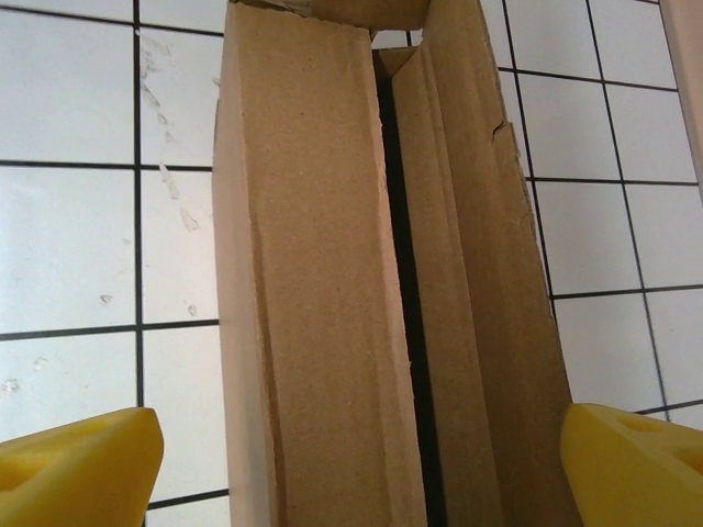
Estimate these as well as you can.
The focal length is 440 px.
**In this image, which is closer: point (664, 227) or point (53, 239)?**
Should be point (53, 239).

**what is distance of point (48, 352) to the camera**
I'd estimate 238 millimetres.

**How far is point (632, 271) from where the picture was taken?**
It's 376 millimetres away.

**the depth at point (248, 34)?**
123 millimetres.

